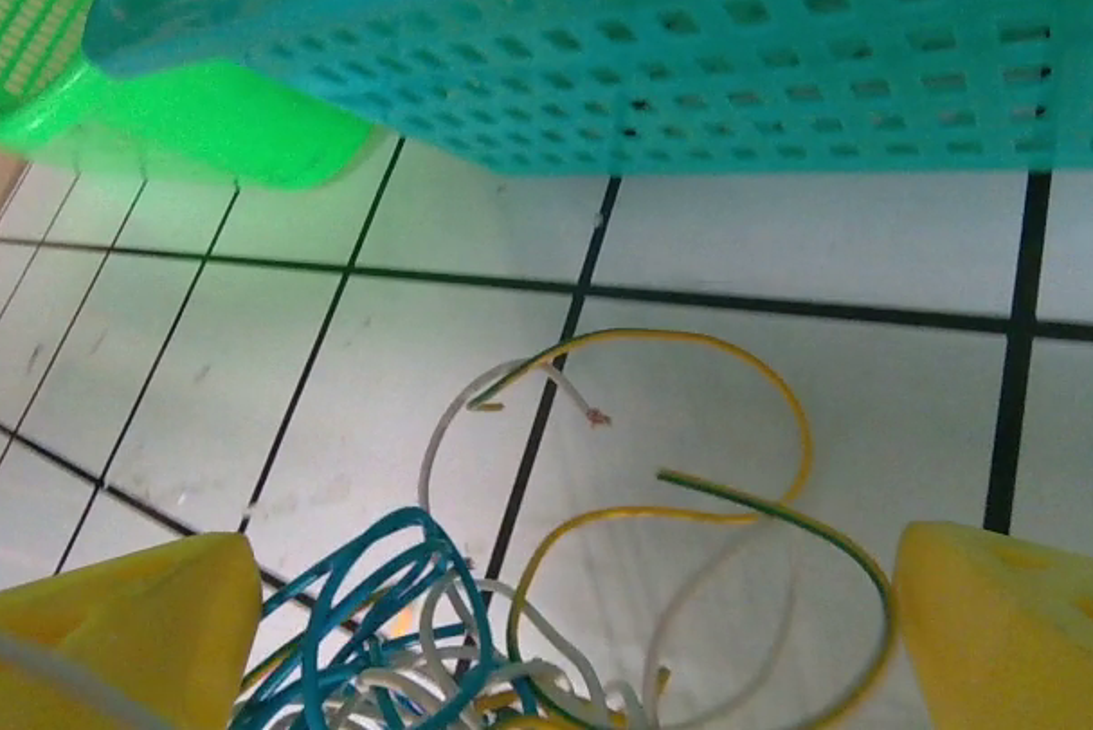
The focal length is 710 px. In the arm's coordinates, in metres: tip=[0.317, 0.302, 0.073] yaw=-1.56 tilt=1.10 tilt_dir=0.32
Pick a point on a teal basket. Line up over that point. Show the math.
Teal basket: pixel (701, 38)
Where the gripper would land: (733, 619)
Offset right in the image ≈ 0.032 m, after correcting for the viewing angle (in raw pixels, the point is left of the landing spot)
Offset up in the image ≈ 0.071 m
Image right, in the arm's axes = (cos(yaw), sin(yaw)) = (cos(-1.56), sin(-1.56)) = (0.011, -1.000)
Image up, in the arm's axes = (-sin(yaw), cos(yaw)) = (1.000, 0.011)
Move = offset right * image right + offset up * image up = 0.032 * (0.011, -1.000) + 0.071 * (1.000, 0.011) = (0.071, -0.031) m
Target = tip + move = (0.317, 0.302) + (0.071, -0.031) = (0.388, 0.271) m
Distance to move = sqrt(0.071^2 + (-0.031)^2) = 0.077 m
Lined up already (within 0.02 m)? 0.077 >= 0.02, so no
